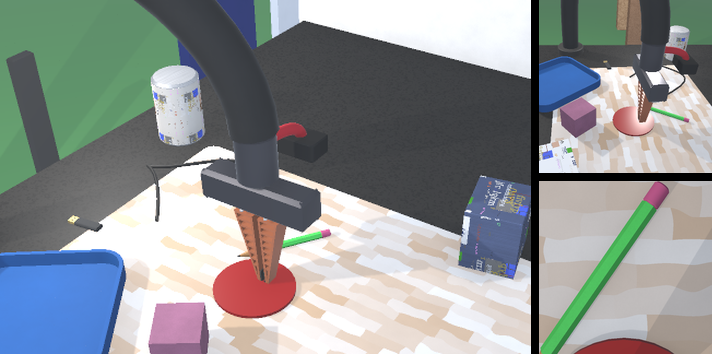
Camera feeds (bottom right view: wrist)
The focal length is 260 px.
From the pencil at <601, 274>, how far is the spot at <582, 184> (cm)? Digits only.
5.2
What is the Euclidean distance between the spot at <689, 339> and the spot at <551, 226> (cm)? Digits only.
10.2
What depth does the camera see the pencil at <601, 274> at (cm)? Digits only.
13.9
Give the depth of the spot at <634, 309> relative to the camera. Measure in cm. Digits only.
14.7
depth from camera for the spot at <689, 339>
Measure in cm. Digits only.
14.6
